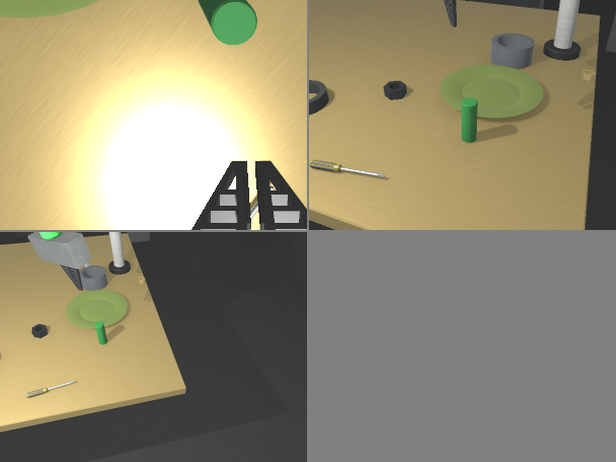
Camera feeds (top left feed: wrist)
true distance the cylinder @ <227, 11> to the spot at pixel <96, 185> (cm)	18.1
the spot at pixel <83, 170> to the spot at pixel <163, 226> dist (cm)	7.7
the spot at pixel <163, 226>/the cylinder @ <227, 11> closer to camera	cylinder @ <227, 11>
the spot at pixel <48, 34> observed depth (cm)	34.9
distance the spot at pixel <167, 195> to the spot at pixel <38, 104> (cm)	11.5
range to the spot at pixel <83, 170> (cm)	39.0
measured depth of the spot at pixel <167, 195> (cm)	40.1
the spot at pixel <48, 34> → the spot at pixel <275, 68> length (cm)	15.2
